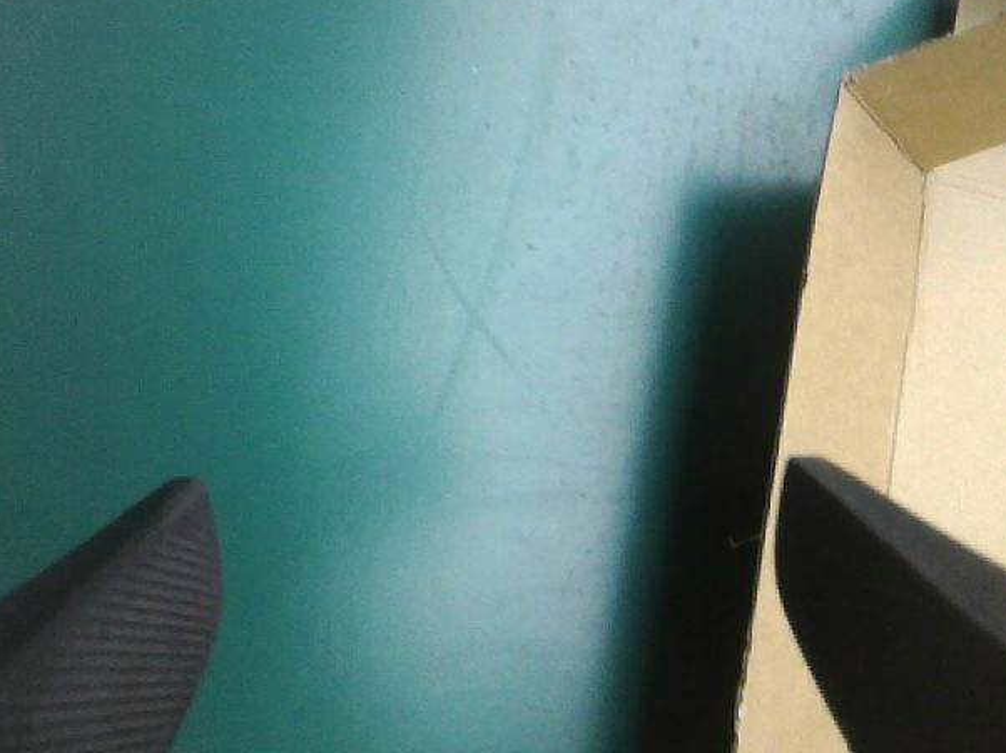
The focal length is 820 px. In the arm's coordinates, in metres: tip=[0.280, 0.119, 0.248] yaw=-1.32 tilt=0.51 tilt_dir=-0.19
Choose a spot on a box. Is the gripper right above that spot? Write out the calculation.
Box: at (908, 376)
Where the gripper would land: (375, 447)
Error right in the picture: about 0.223 m
Error up in the picture: about 0.020 m
Picture right, in the arm's axes = (cos(yaw), sin(yaw)) = (cos(-1.32), sin(-1.32)) = (0.248, -0.969)
Picture up, in the arm's axes = (-sin(yaw), cos(yaw)) = (0.969, 0.248)
Move = error right * picture right + error up * picture up = 0.223 * (0.248, -0.969) + 0.020 * (0.969, 0.248) = (0.075, -0.211) m
New position = tip + move = (0.280, 0.119) + (0.075, -0.211) = (0.355, -0.092) m
Length of the move = sqrt(0.075^2 + (-0.211)^2) = 0.224 m
Lined up (within 0.02 m)? 0.224 >= 0.02, so no
